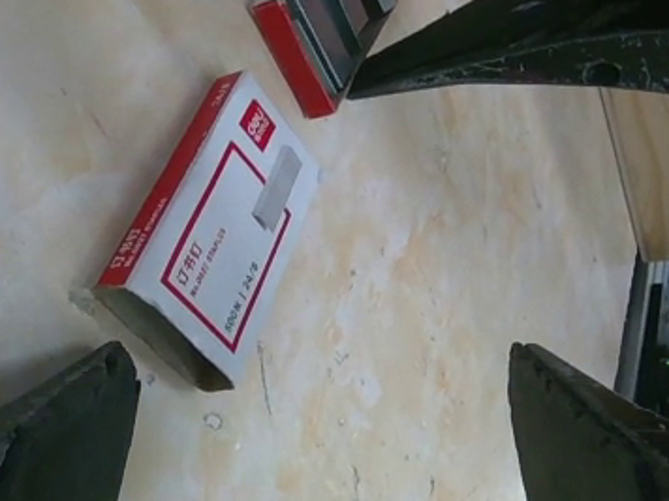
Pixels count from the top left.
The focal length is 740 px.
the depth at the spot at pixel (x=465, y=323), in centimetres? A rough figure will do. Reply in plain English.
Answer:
Maybe 31 cm.
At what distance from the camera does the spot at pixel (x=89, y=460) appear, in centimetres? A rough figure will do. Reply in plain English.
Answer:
Roughly 12 cm.
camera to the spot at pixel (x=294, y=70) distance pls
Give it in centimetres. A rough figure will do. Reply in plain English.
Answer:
Depth: 21 cm.
